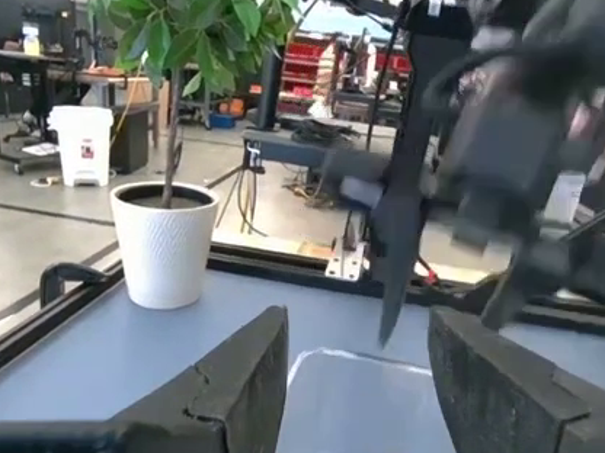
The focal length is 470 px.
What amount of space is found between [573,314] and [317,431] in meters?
0.472

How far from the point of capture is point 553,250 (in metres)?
0.237

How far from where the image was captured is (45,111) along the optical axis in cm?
460.9

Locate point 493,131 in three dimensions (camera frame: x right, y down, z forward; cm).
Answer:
(8.8, -4.4, 21.5)

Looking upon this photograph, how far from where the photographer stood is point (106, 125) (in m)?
3.993

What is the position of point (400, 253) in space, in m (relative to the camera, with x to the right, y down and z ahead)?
(0.055, 0.015, 0.261)

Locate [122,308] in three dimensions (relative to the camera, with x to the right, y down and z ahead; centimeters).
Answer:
(-22.4, 10.3, 59.1)

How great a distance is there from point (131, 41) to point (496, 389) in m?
0.485

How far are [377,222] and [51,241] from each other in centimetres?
305.4

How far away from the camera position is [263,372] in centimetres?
7.7

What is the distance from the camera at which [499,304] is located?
24.1cm

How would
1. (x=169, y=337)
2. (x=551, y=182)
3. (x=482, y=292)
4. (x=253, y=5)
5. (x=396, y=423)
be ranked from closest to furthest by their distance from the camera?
(x=551, y=182) → (x=396, y=423) → (x=253, y=5) → (x=169, y=337) → (x=482, y=292)

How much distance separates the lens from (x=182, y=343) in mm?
536

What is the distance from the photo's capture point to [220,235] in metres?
0.854

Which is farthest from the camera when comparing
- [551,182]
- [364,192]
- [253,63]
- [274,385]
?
[253,63]

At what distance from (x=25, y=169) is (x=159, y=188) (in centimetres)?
421.7

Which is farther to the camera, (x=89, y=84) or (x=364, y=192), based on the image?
(x=89, y=84)

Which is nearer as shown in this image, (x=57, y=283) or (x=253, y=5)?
(x=253, y=5)

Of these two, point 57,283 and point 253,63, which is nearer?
point 253,63

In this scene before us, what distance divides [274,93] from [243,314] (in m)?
0.738

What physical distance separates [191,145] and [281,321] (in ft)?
19.111

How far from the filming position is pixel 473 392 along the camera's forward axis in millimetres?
80

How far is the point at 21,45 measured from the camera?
4.198 meters
